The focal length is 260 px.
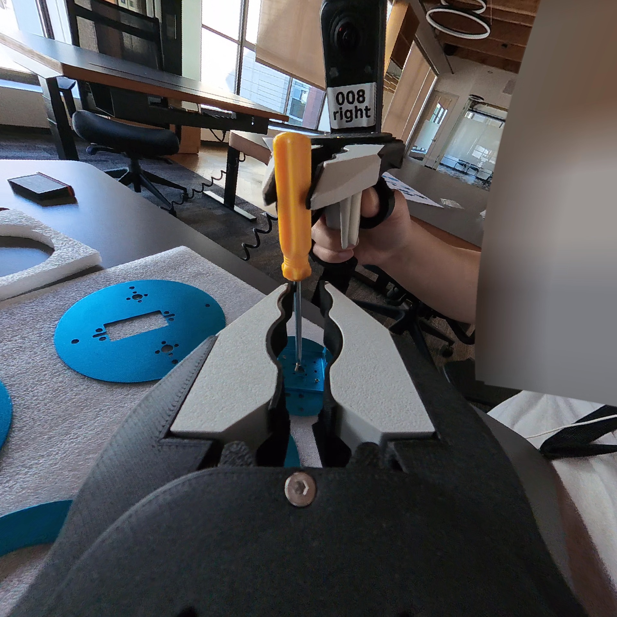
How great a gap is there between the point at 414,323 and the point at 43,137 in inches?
129.99

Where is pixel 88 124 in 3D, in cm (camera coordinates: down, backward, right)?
(-97.6, -137.4, -116.7)

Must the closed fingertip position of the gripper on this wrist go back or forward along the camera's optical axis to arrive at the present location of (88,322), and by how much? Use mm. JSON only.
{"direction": "forward", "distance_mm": 51}

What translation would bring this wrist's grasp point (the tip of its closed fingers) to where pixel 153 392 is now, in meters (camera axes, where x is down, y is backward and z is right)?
(0.038, 0.078, -0.044)

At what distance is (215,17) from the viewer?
10.229 ft

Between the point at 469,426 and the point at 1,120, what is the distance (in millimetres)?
3474

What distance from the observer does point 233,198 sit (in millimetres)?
2120

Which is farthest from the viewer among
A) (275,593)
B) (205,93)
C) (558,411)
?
(205,93)

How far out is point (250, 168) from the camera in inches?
129.78

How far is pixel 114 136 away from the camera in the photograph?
4.664ft

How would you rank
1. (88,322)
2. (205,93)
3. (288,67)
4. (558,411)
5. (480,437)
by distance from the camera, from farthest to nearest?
(288,67)
(205,93)
(558,411)
(88,322)
(480,437)

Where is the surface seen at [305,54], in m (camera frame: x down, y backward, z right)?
(-4.093, -4.166, -0.054)

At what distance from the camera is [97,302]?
0.220m

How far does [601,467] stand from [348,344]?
276mm

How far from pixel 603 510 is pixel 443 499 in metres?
0.271

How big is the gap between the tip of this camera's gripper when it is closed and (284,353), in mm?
97

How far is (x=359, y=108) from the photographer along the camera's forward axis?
0.707ft

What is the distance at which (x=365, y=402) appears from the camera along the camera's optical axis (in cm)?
7.1

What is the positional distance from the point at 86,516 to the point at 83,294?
23.8 centimetres

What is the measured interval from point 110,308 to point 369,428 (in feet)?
0.793

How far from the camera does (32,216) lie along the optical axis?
0.974ft

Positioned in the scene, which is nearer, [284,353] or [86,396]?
[86,396]

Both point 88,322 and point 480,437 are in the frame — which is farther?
point 88,322

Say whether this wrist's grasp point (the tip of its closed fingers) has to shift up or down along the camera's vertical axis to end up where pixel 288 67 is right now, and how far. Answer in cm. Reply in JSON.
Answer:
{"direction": "up", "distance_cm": 376.1}

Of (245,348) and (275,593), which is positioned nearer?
(275,593)

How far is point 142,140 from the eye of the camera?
149.2 cm

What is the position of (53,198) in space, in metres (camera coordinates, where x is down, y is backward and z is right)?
(-0.142, -0.335, -0.330)
